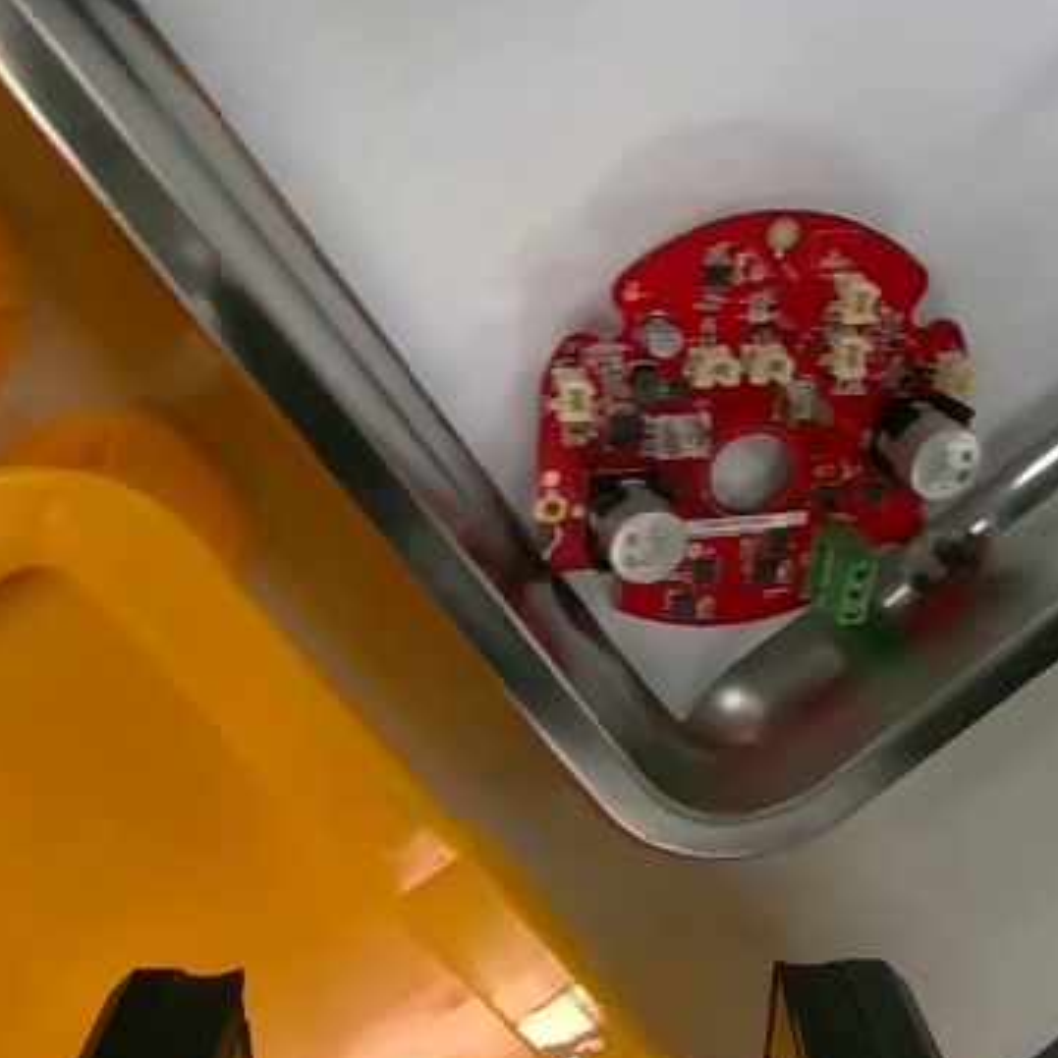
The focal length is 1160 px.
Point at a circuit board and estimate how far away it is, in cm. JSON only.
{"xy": [752, 425], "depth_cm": 23.2}
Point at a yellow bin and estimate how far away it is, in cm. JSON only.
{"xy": [195, 785], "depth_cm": 24.0}
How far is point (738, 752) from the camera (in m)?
0.248
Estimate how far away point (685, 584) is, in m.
0.246
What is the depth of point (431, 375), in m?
0.225
